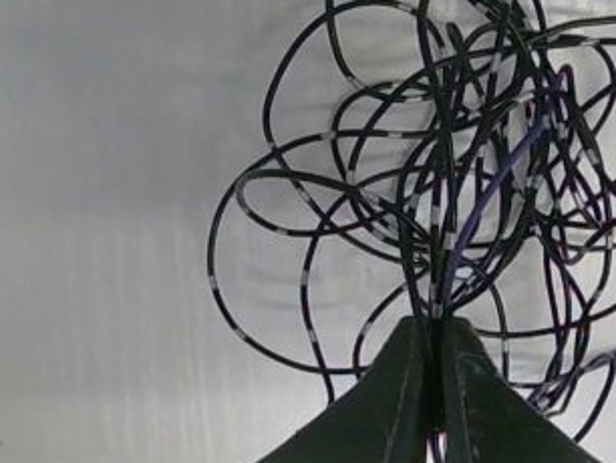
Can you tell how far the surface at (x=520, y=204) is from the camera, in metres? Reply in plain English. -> From the lens, the surface at (x=520, y=204) is about 0.185 m away.
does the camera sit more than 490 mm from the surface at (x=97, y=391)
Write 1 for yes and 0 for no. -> 0
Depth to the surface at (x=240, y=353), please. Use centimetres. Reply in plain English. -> The surface at (x=240, y=353) appears at a camera distance of 20.6 cm.
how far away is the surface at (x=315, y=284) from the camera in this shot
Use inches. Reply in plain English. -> From the lens, the surface at (x=315, y=284) is about 7.8 in away.
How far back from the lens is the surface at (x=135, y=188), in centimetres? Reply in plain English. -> Looking through the camera, the surface at (x=135, y=188) is about 18.6 cm away.
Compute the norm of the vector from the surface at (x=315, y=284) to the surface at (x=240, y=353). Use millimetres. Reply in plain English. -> The distance separating the surface at (x=315, y=284) and the surface at (x=240, y=353) is roughly 27 mm.
